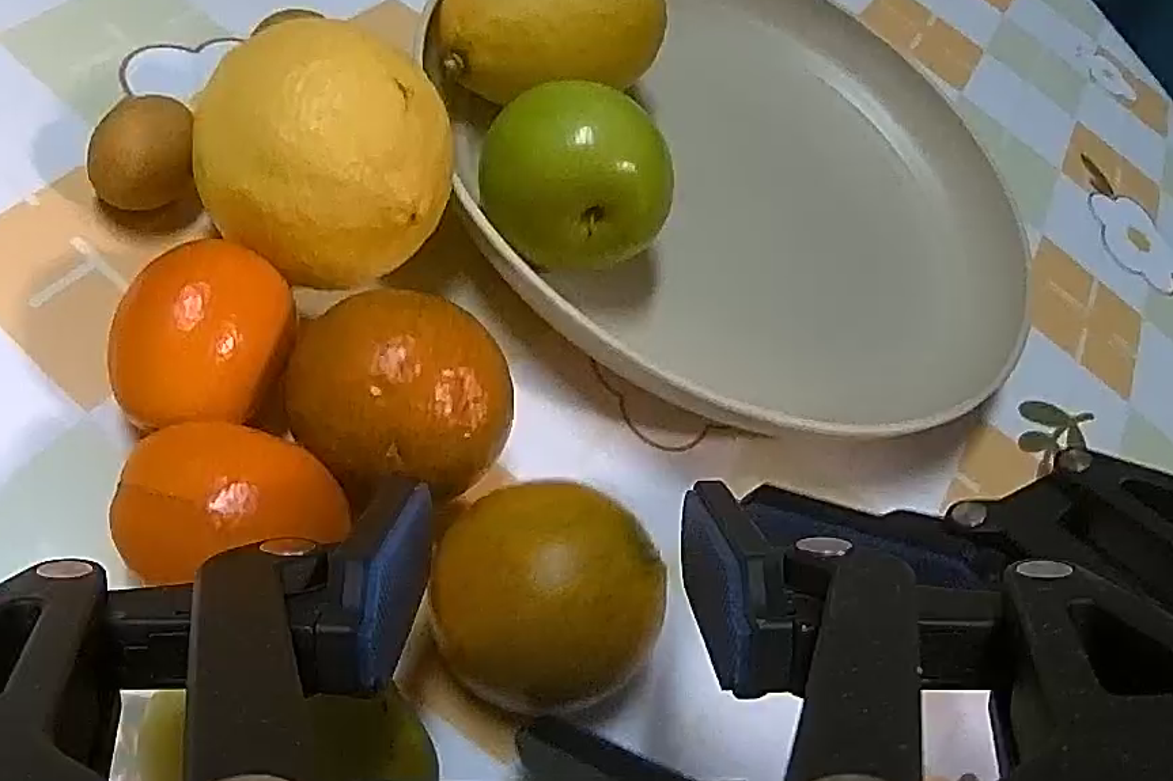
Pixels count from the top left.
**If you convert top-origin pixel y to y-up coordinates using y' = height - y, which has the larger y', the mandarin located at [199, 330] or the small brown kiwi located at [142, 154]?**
the small brown kiwi

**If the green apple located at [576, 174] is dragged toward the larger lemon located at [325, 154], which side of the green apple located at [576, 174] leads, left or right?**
left

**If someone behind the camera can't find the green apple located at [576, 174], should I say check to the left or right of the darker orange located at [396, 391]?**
right

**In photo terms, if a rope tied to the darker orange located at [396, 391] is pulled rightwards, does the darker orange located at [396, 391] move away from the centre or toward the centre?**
toward the centre

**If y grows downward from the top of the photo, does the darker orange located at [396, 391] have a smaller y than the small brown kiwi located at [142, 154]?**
no

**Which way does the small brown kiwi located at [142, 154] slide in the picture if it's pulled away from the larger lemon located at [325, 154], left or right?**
left

